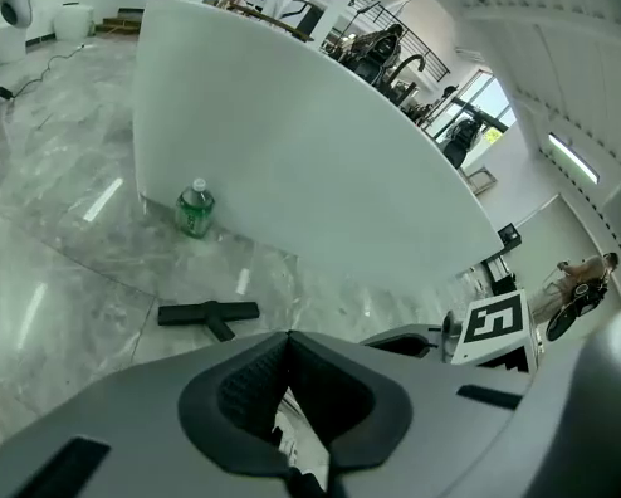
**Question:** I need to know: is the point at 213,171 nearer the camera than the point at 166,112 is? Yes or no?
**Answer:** no

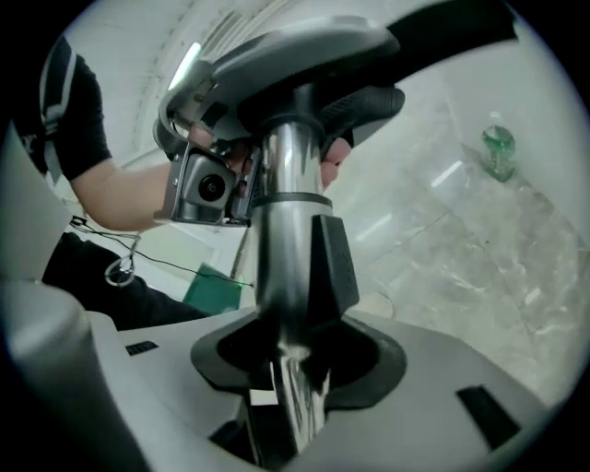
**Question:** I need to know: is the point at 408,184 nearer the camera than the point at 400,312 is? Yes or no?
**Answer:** no

